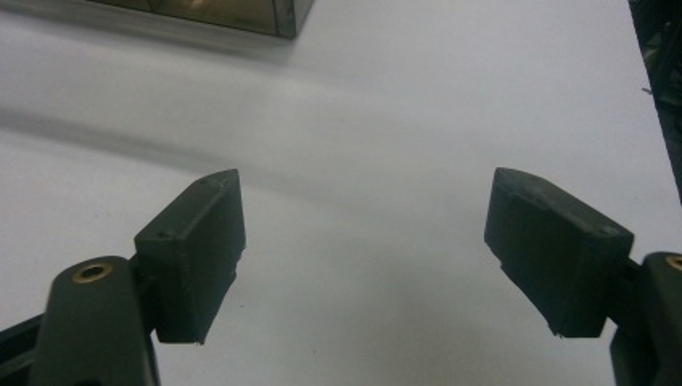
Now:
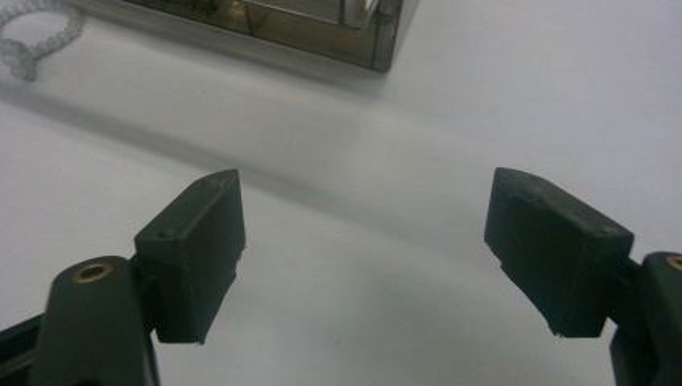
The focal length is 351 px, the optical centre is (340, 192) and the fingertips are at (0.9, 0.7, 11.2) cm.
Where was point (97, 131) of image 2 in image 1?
out of view
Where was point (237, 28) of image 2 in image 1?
[137, 6]
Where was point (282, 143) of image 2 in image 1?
[189, 119]
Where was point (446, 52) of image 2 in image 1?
[355, 14]
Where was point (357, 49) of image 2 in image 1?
[260, 16]
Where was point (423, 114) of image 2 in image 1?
[333, 77]
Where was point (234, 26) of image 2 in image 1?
[133, 4]
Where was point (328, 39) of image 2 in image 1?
[234, 10]
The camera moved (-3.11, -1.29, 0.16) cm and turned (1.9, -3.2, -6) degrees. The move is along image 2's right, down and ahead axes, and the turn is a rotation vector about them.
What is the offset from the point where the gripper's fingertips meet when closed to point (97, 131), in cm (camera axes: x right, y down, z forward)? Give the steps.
In image 1: out of view, so can't triangulate
Depth ~ 16.9 cm
Right of the camera = (x - centre x) * depth / focal length = (97 - 340) * 16.9 / 351 = -11.7 cm
Down from the camera = (y - centre y) * depth / focal length = (131 - 192) * 16.9 / 351 = -2.9 cm
From the fingertips = (right, down, depth) - fingertips = (-11.7, -2.9, 16.9) - (0.9, 0.7, 11.2) = (-12.6, -3.6, 5.7) cm
Would the fingertips close on that exact spot? no
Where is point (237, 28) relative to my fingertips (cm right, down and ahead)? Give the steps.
In image 1: (137, 6)
Lens distortion: small
With the camera's turn undone = (137, 6) rotated by (-1.9, 3.2, 6) degrees = (184, 7)
Shift in x = 184 - 237 = -53 px
Pixels from centre = 184 - 340 = -156 px
Depth = (focal length * move right - pixels from centre * move ahead) / shift = (351 * (-3.11) - (-156) * 0.16) / (-53) = (-1091.61 - (-24.96)) / (-53) = -1066.65 / (-53) = 20.1 cm
Right of the camera ~ -5.9 cm
Down from the camera ~ -9.5 cm
From the fingertips = (right, down, depth) - fingertips = (-5.9, -9.5, 20.1) - (0.9, 0.7, 11.2) = (-6.8, -10.2, 8.9) cm
Would the fingertips close on that exact spot? no
